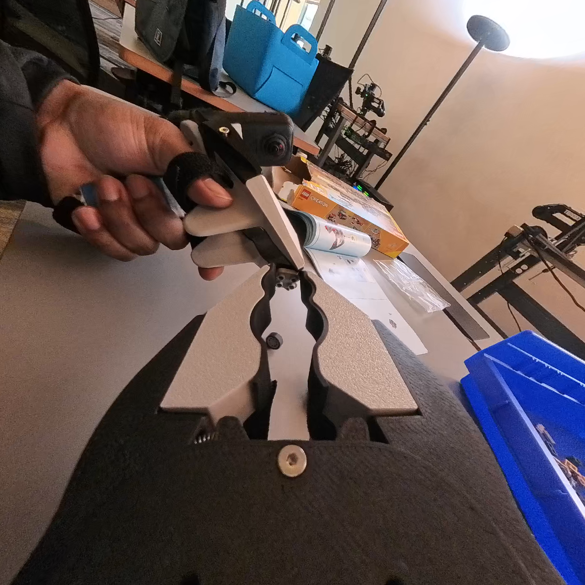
point-to-point distance the surface at (x=324, y=67)–the surface at (x=395, y=97) (meters) = 2.43
the surface at (x=380, y=72) vs the surface at (x=391, y=399) farther = surface at (x=380, y=72)
depth of the surface at (x=111, y=42) (meters) = 3.36
the surface at (x=111, y=51) depth (meters) = 3.10
the surface at (x=395, y=97) depth (from camera) (meters) = 3.02
range to the surface at (x=324, y=67) (meters) = 1.26
range to the surface at (x=111, y=53) (meters) = 3.04
